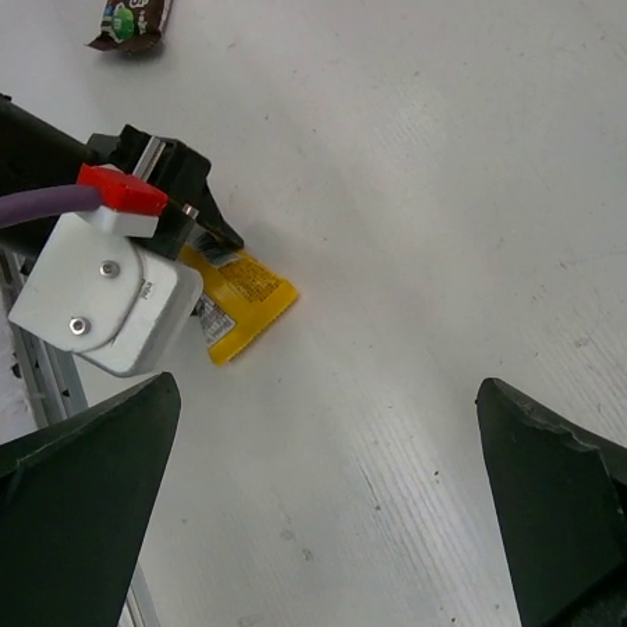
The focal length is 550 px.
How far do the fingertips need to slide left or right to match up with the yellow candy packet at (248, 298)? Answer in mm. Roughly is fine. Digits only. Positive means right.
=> -53
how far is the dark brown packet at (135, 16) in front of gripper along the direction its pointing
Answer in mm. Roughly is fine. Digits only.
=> 335
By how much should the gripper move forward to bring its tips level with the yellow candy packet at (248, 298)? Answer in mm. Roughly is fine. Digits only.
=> 130
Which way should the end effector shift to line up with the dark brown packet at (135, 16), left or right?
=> left
